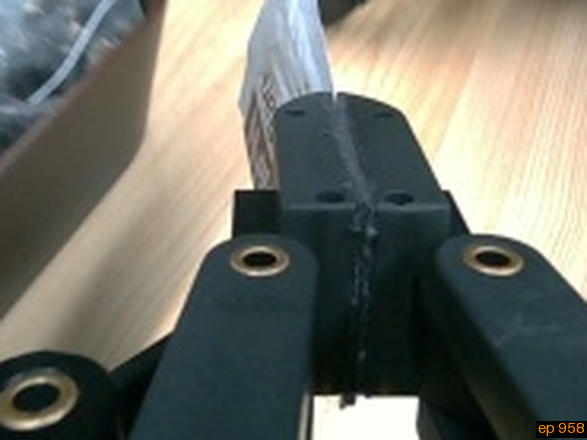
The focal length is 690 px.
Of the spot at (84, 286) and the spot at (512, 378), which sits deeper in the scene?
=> spot at (84, 286)
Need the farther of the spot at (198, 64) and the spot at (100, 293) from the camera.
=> spot at (198, 64)
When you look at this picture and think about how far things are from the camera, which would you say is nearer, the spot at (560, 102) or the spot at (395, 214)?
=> spot at (395, 214)
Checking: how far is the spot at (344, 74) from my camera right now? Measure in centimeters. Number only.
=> 25.0
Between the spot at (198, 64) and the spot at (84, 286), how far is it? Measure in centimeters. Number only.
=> 9.0
